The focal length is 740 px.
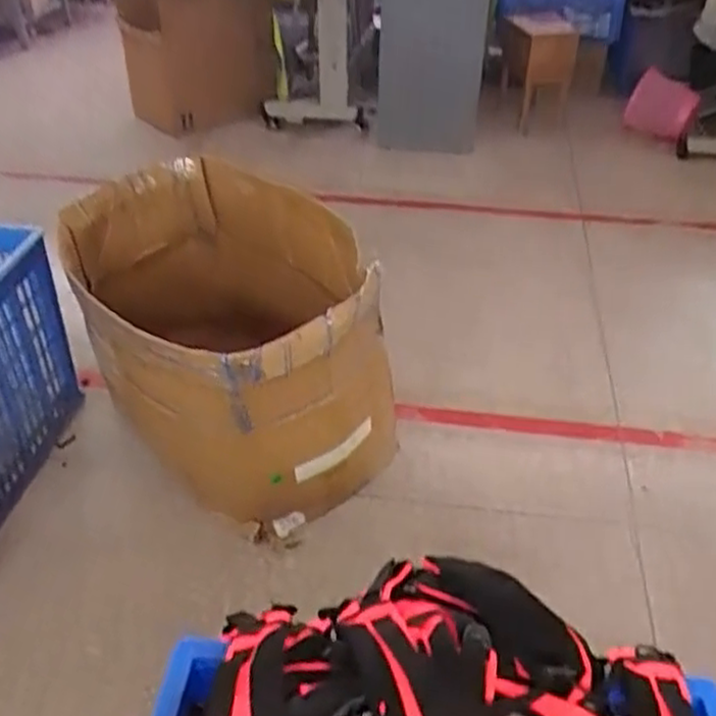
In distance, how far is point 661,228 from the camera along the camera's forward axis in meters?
2.44

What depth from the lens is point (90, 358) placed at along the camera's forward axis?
182.8 centimetres

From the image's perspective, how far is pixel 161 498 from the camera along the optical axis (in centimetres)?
163.8

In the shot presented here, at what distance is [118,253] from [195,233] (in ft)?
0.65

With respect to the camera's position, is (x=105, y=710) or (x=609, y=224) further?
(x=609, y=224)

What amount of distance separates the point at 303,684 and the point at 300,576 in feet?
2.33

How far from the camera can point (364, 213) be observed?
2.50 m

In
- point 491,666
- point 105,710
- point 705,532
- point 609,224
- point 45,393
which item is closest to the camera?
point 491,666

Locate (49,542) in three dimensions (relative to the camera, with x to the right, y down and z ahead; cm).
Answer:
(-65.3, 39.0, 157.0)

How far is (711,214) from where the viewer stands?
2470 mm

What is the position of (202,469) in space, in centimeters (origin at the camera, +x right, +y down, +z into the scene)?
(-31.4, 22.6, 149.9)

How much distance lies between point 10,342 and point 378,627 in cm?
110.4

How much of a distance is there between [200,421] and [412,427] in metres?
0.59

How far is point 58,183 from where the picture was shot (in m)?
2.57

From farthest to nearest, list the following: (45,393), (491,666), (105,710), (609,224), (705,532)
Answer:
1. (609,224)
2. (45,393)
3. (705,532)
4. (105,710)
5. (491,666)

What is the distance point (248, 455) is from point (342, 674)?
68.8 centimetres

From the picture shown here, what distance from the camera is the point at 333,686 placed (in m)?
0.77

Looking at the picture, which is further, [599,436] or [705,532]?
[599,436]

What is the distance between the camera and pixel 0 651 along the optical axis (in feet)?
4.55

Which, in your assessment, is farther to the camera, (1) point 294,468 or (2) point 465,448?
(2) point 465,448

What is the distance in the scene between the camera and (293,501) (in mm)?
1519

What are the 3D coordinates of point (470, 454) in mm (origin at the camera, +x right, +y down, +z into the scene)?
(267, 228, 1755)

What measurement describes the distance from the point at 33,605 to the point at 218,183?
96.4 cm
